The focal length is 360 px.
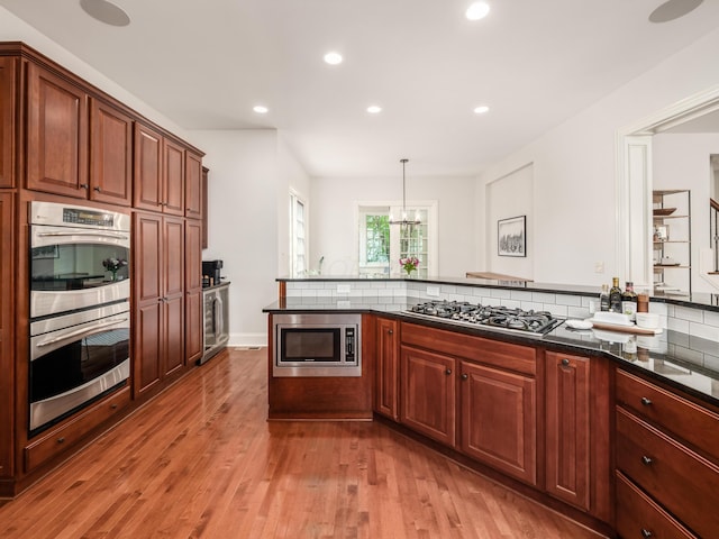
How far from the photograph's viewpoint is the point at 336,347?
2.64 m

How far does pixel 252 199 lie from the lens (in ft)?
15.3

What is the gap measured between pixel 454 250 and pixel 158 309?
575 cm

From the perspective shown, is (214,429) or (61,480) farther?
(214,429)

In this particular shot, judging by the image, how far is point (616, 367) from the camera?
1.52m

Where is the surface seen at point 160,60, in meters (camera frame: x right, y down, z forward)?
(-1.61, -1.69, 2.94)

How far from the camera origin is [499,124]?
444 cm

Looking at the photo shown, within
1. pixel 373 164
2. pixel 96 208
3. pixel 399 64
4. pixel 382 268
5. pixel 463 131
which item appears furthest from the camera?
pixel 382 268

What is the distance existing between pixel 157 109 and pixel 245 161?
1072 mm

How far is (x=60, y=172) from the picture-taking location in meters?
2.07

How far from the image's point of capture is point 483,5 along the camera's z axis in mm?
2258

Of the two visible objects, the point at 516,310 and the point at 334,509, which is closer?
the point at 334,509

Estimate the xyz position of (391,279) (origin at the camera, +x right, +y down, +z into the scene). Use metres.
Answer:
(0.28, 0.08, 3.17)

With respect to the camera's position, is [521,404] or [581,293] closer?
[521,404]

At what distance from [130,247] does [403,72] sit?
262 cm

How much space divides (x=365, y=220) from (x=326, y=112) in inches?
143

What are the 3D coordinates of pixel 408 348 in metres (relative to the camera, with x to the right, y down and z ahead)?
(0.32, 0.52, 2.38)

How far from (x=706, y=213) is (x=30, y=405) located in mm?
6836

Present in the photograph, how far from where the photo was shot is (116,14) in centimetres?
236

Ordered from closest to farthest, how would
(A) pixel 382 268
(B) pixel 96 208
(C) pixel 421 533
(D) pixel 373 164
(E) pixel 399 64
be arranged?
1. (C) pixel 421 533
2. (B) pixel 96 208
3. (E) pixel 399 64
4. (D) pixel 373 164
5. (A) pixel 382 268

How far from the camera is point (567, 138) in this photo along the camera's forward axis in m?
4.27

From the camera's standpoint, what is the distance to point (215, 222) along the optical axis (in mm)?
4684

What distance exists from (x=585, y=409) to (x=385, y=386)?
4.18ft
